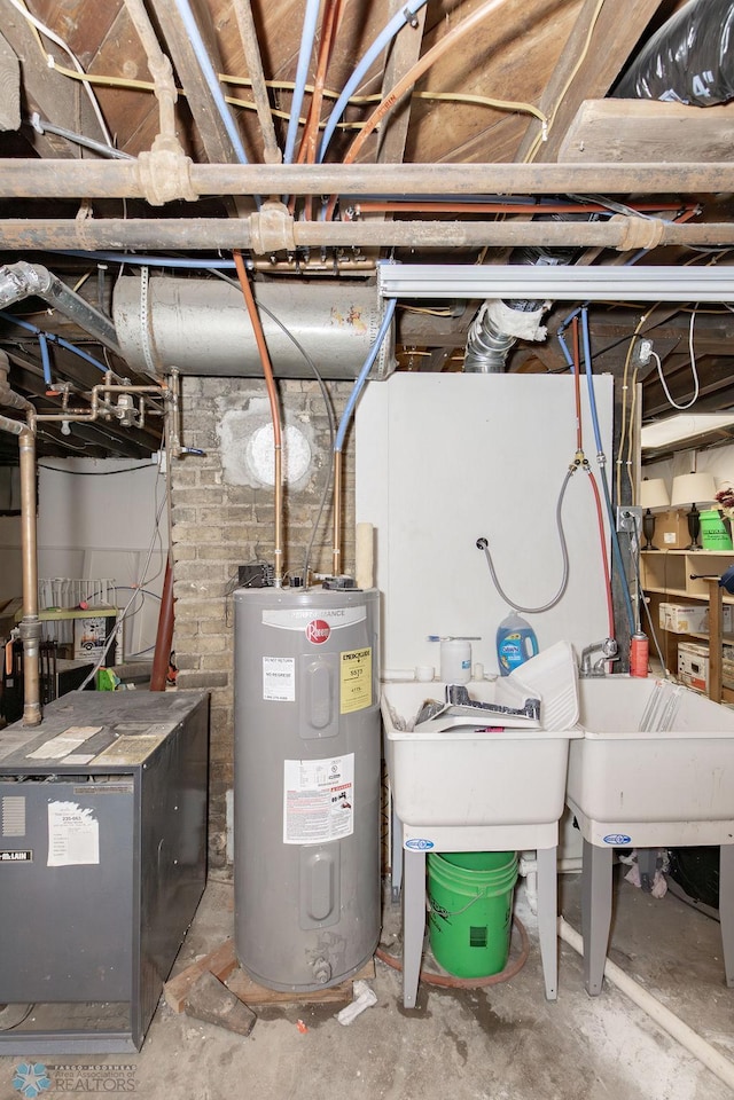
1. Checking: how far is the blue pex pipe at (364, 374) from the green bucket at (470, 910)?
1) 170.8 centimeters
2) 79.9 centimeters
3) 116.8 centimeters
1)
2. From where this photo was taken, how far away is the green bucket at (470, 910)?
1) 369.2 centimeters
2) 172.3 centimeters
2)
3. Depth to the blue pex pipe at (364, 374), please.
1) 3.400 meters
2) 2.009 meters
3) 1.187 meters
2)
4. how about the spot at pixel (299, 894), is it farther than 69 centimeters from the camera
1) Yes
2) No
1)
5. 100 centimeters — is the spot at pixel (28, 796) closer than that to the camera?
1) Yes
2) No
2)
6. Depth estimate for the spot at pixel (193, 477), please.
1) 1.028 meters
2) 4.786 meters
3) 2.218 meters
3)
